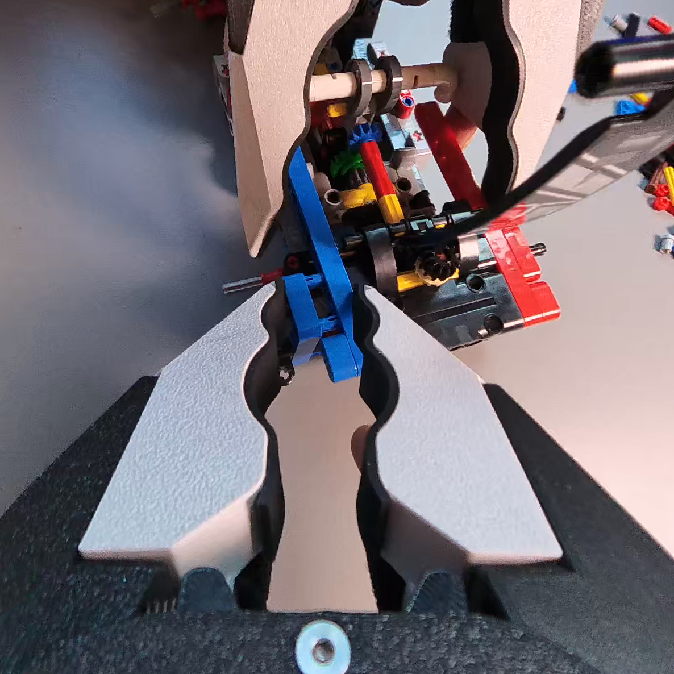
> I'm trying to tell which is farther from the camera, point column 336, row 171 or point column 611, row 285.
Point column 611, row 285.
> From the camera, how far is point column 614, row 430?
213 mm.
> Guess how far point column 557, row 351 is from the lens.
219 mm.
> What is the distance between the camera and point column 28, row 427?
164 mm.
> At what distance from the camera does point column 366, row 185 appear?
181 mm.
> How far is point column 174, row 66 from me, looking through this camera?
223 mm.
> How far apart, point to point, are point column 28, row 427 and point column 611, row 285?
270 mm.
